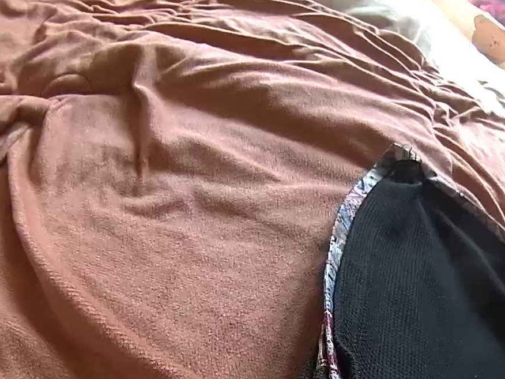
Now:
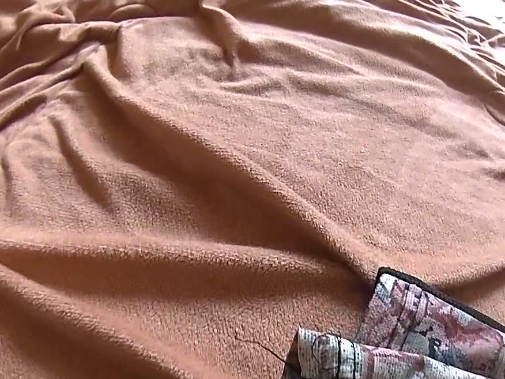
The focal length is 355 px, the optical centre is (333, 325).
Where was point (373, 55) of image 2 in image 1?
[306, 151]
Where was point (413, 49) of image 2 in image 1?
[355, 141]
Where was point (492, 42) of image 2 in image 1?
[464, 117]
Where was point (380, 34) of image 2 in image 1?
[319, 124]
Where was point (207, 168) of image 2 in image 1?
[77, 336]
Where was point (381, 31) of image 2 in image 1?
[322, 119]
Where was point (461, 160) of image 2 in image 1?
hidden
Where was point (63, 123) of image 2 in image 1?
out of view
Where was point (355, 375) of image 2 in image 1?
out of view
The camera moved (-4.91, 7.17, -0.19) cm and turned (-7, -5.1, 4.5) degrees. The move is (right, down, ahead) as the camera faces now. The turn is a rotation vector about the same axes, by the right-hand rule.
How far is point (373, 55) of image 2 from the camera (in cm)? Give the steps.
In image 1: (306, 151)
Lens distortion: too large to triangulate
Depth ≈ 25.3 cm
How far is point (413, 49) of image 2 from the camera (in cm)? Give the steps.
In image 1: (355, 141)
Lens distortion: too large to triangulate
Depth ≈ 26.6 cm
